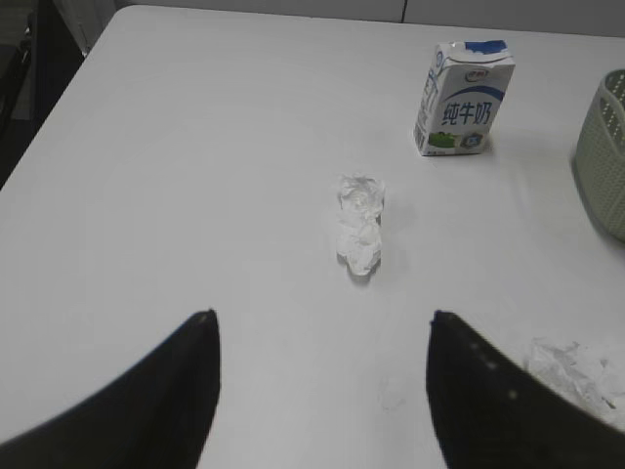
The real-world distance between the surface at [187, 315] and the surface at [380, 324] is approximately 14 cm.
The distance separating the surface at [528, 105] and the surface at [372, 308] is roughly 33 cm.
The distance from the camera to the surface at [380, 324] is 36 cm.
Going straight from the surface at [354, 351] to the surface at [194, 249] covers 15 cm.
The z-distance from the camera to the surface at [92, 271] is 38 cm.
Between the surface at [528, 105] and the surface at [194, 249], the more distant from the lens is the surface at [528, 105].
